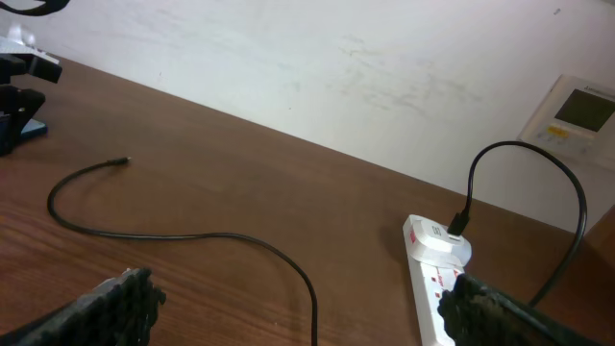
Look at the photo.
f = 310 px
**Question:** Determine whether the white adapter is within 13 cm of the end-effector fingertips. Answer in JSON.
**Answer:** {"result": false}

